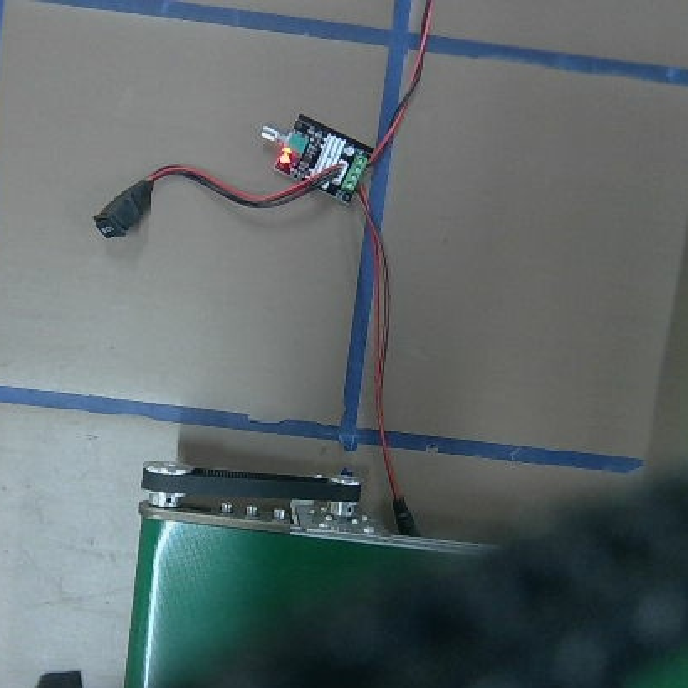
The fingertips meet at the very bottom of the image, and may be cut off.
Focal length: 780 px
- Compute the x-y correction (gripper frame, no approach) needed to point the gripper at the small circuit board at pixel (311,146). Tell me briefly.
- Move 0.018 m to the right and 0.175 m up.
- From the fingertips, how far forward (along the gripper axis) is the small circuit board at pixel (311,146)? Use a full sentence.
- Moving straight along its axis, the tool tip reaches the level of the small circuit board at pixel (311,146) after 0.320 m.
